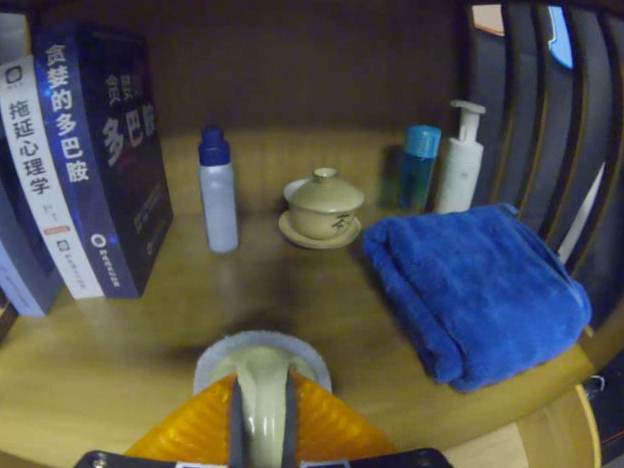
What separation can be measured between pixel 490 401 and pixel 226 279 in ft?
0.821

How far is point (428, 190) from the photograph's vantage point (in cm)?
40.8

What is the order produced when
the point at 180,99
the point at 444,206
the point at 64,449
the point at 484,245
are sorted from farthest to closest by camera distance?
1. the point at 444,206
2. the point at 180,99
3. the point at 484,245
4. the point at 64,449

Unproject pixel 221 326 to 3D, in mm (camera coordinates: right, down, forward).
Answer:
(-68, 81, 233)

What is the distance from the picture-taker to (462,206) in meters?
0.377

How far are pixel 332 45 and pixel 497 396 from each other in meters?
0.415

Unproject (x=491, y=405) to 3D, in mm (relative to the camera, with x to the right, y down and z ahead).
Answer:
(135, 134, 177)

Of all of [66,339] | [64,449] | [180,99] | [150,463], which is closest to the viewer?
[150,463]

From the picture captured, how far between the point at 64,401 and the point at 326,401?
0.184 m

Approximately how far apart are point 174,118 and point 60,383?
31.5 centimetres

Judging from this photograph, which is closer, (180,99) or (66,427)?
(66,427)

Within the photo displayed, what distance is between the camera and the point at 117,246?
21.8 cm

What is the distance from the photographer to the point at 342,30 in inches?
12.11

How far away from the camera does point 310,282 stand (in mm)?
290

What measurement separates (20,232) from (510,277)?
0.395 metres

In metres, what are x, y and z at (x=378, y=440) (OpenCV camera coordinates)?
(0.024, 0.073, 0.082)

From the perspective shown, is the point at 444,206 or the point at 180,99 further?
the point at 444,206

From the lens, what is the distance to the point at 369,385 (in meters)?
0.195

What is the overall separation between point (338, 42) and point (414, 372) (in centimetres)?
38.0

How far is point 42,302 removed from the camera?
0.211 m

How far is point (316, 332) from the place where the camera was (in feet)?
0.778

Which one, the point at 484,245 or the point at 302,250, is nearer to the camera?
the point at 484,245

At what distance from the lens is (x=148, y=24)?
0.247 meters
